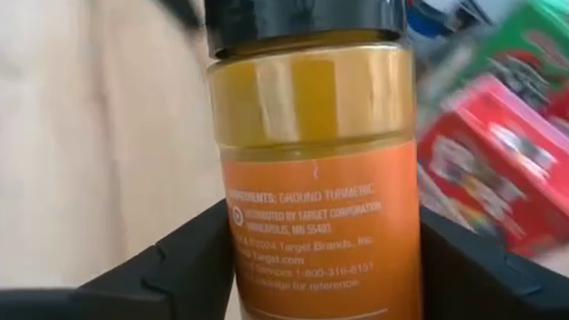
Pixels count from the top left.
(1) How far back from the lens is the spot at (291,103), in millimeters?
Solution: About 72 mm from the camera.
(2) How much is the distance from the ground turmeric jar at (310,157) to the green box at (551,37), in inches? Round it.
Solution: Roughly 10 in.
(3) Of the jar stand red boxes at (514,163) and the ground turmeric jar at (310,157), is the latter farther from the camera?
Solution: No
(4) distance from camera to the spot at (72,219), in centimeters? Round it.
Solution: Roughly 23 cm from the viewpoint.
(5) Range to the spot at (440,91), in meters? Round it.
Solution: Roughly 0.34 m from the viewpoint.
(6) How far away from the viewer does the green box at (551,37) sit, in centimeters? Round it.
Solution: The green box at (551,37) sits about 25 cm away.
